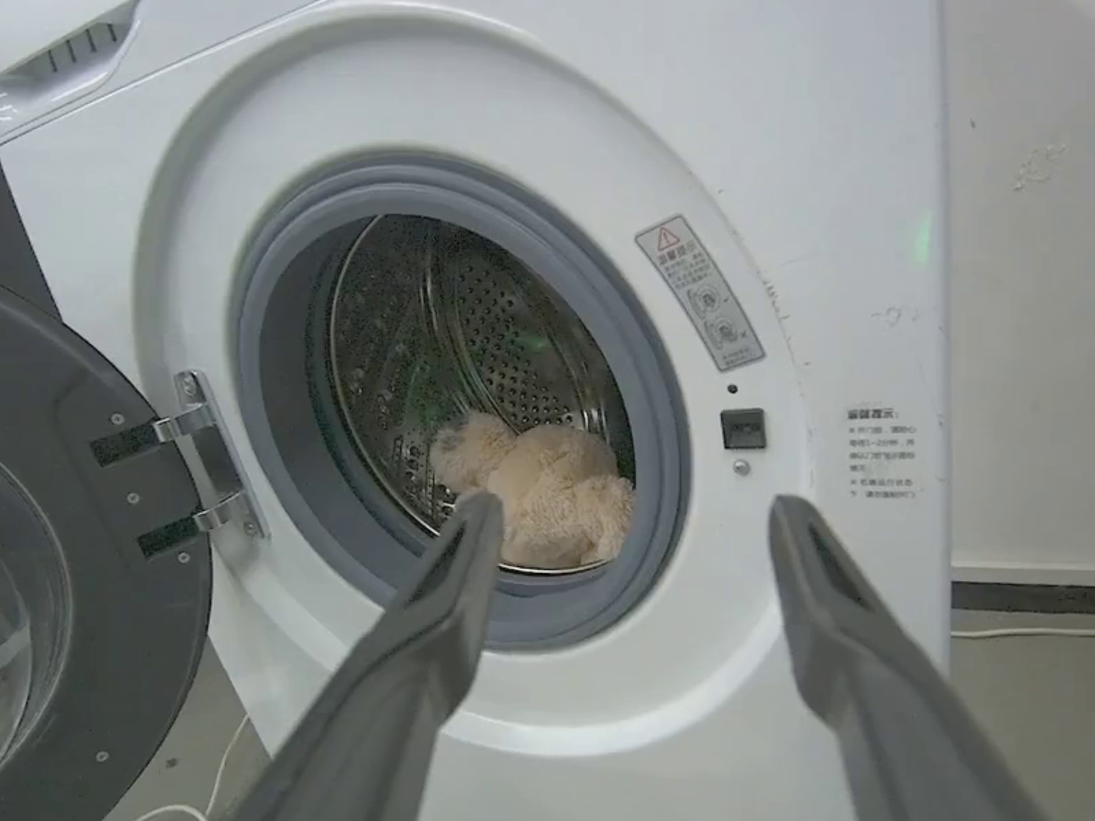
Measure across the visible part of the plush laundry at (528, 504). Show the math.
Real size ~ 12.0 cm
Endpoints: (521, 566), (537, 425)
Apparent size = sqrt((537 - 521)**2 + (566 - 425)**2) = 142 px
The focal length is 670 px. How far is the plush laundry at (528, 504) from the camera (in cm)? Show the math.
Depth = focal length * real size / apparent size = 670 * 12.0 / 142 = 56.6 cm
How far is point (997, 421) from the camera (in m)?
0.794
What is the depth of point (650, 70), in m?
0.283
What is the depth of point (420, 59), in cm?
33.5
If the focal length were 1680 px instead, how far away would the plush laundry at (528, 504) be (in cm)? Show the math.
Depth = focal length * real size / apparent size = 1680 * 12.0 / 142 = 142.0 cm
